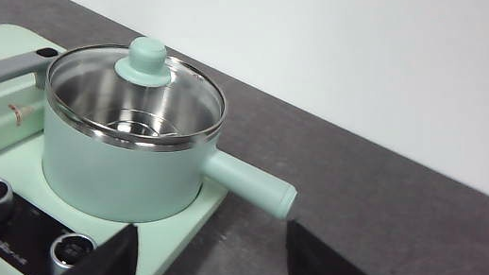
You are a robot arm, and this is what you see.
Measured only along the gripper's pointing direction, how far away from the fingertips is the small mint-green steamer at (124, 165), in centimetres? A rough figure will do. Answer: About 19 centimetres along the axis.
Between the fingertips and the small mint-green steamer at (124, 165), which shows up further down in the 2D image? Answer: The fingertips are further down in the 2D image.
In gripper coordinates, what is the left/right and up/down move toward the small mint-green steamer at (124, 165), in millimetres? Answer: Go 68 millimetres left and 68 millimetres down.
